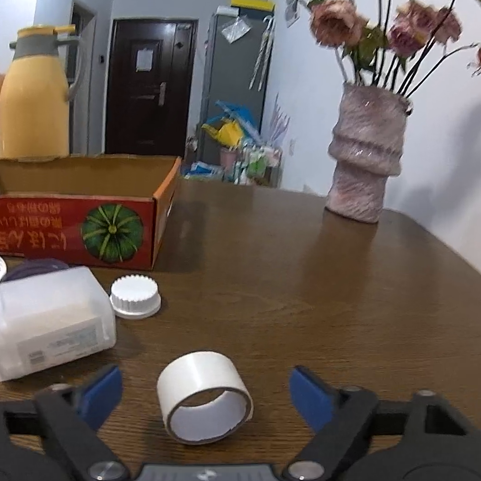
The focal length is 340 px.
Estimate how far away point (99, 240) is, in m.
0.300
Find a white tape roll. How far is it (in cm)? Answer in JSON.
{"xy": [192, 374], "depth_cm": 15.4}
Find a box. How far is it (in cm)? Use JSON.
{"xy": [91, 211], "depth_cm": 28.4}
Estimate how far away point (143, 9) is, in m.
3.384
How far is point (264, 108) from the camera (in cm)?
266.2
